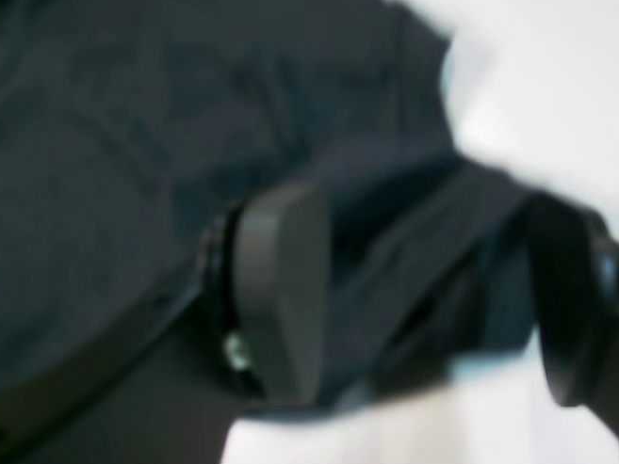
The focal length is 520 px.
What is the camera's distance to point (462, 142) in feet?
0.573

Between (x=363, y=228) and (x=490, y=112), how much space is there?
0.208 ft

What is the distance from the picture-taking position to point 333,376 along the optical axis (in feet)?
0.555

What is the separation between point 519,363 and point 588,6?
0.432 feet

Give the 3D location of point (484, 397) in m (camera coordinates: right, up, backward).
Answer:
(0.054, -0.052, -0.152)

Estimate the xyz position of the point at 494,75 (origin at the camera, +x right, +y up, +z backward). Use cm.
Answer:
(6.8, 5.8, -18.4)

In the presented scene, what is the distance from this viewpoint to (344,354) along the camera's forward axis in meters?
0.163

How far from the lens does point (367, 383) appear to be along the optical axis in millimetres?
165

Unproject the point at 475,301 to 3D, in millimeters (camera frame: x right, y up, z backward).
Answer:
(49, -21, -146)

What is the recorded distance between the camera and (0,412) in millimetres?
66

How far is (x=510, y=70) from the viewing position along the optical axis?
18.1 cm

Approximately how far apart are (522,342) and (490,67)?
0.338ft

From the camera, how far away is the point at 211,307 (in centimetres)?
8.7

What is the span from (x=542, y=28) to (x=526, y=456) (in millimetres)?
150

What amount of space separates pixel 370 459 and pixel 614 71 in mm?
155

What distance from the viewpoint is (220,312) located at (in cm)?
8.8

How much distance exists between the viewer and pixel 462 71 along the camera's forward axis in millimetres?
190

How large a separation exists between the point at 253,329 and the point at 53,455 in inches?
1.33
